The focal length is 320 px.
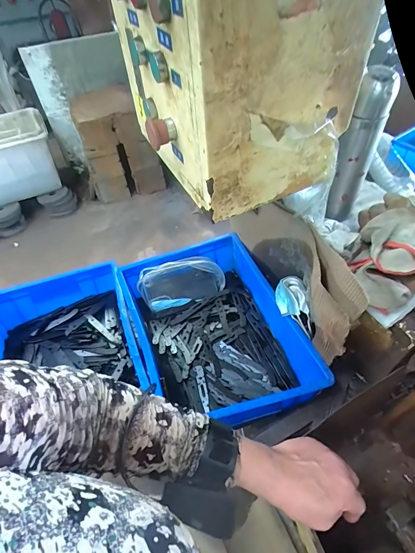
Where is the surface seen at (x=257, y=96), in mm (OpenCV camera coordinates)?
(51, -185, 326)

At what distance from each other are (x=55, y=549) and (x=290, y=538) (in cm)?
42.2

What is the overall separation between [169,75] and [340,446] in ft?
2.079

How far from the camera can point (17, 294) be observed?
2.371 feet

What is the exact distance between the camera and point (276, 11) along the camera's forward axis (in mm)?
280

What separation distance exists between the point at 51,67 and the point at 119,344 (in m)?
2.232

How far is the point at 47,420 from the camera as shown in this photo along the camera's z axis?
227 millimetres

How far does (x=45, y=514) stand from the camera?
0.151 meters

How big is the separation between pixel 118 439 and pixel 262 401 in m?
0.289

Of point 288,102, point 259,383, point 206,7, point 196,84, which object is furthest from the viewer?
point 259,383

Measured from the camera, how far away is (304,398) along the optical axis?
610mm

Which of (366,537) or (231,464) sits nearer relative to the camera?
(231,464)

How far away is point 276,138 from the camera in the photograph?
0.369 m

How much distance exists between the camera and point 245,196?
416 millimetres

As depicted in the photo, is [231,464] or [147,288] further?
[147,288]

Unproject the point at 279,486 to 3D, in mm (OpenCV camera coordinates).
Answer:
(74, 216, 327)

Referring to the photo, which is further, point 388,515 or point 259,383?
point 259,383

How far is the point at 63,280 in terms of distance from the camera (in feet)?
2.460

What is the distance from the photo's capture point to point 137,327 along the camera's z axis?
64.6cm

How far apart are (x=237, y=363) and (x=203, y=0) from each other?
586 millimetres

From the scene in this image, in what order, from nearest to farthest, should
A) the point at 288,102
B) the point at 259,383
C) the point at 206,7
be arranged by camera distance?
the point at 206,7 → the point at 288,102 → the point at 259,383

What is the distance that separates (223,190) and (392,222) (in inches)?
11.06

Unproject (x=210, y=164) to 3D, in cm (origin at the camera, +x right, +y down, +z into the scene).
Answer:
(0.3, -12.5, 35.6)
